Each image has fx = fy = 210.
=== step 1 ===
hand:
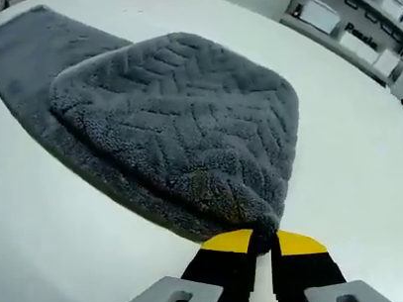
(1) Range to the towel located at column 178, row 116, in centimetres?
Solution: 14 centimeters.
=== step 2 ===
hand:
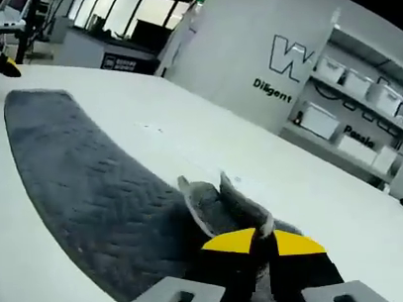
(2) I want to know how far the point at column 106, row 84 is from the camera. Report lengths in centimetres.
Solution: 61 centimeters.
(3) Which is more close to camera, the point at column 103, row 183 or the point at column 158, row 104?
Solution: The point at column 103, row 183.
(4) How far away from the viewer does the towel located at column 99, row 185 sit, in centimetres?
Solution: 23 centimeters.
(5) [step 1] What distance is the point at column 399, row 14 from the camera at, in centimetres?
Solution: 92 centimeters.
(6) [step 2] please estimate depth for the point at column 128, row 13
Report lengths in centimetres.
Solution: 380 centimeters.
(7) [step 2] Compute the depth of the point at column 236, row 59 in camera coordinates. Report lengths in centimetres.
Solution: 249 centimeters.
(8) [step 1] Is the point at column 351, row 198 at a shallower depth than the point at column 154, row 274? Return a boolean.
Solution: False
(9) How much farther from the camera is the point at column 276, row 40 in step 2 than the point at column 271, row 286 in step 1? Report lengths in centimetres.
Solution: 214 centimeters.
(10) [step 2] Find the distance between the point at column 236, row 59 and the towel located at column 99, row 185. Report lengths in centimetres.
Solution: 262 centimeters.
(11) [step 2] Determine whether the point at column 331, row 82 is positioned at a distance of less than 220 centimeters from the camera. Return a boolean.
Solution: True
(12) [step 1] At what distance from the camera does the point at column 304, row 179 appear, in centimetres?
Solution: 17 centimeters.
